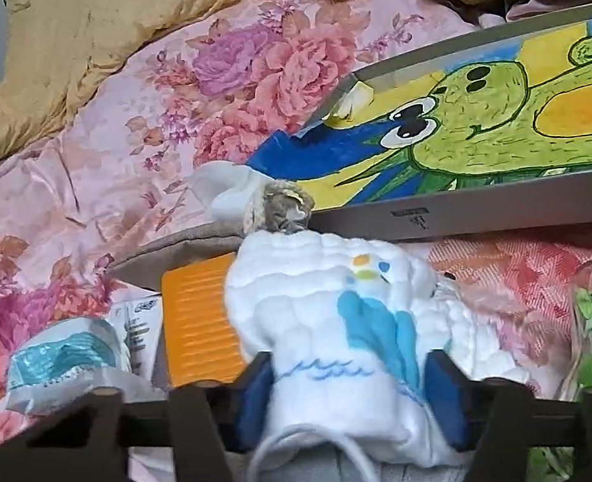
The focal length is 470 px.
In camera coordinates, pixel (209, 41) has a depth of 648 mm.
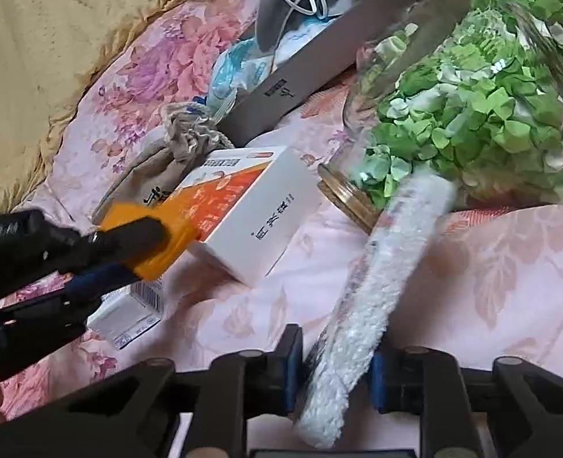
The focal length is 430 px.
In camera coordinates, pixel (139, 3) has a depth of 724 mm.
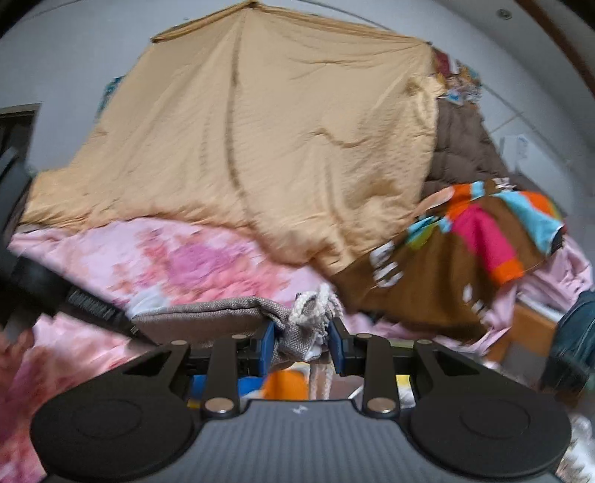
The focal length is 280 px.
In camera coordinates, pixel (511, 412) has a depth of 39 mm.
